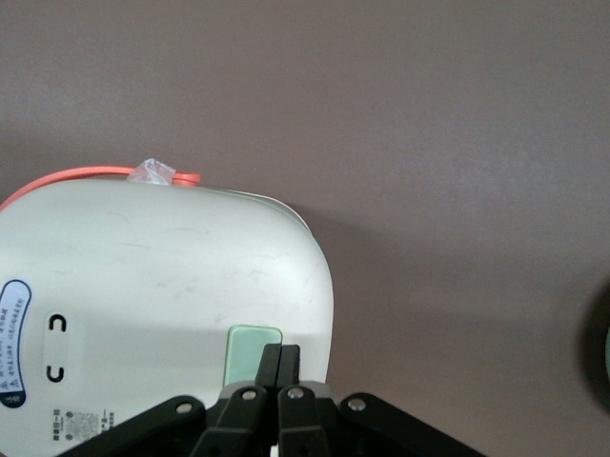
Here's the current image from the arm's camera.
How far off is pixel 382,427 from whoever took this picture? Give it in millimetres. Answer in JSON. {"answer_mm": 91}
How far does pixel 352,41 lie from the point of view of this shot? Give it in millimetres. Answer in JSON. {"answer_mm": 338}
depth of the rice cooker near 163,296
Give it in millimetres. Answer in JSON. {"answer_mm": 170}
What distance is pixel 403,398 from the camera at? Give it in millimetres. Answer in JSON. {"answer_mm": 377}
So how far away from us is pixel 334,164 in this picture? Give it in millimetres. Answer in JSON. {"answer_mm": 350}
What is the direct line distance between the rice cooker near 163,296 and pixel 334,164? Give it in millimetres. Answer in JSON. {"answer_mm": 222}
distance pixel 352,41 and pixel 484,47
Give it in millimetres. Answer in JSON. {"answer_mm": 125}
